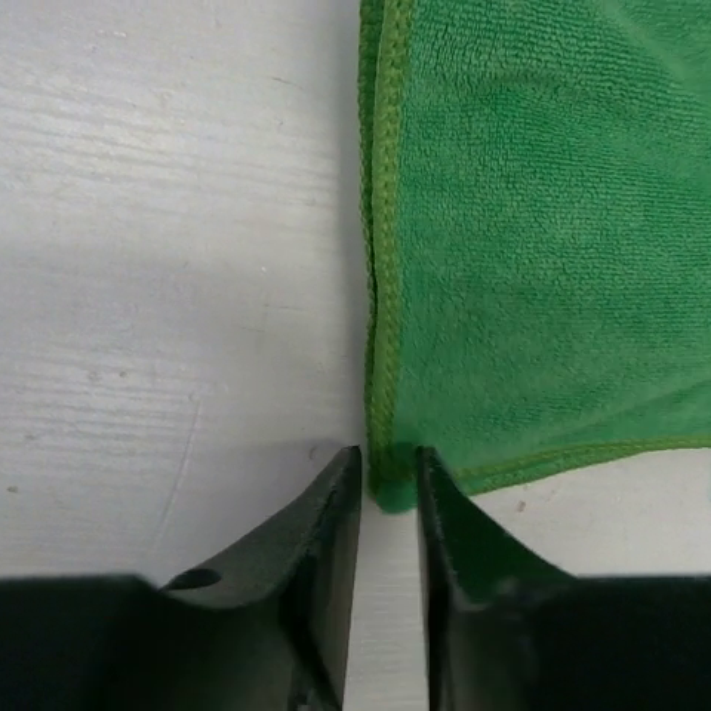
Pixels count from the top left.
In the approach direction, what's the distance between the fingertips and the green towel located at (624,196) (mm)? Estimated 56 mm.
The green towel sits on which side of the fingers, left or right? Right, as far as I can tell.
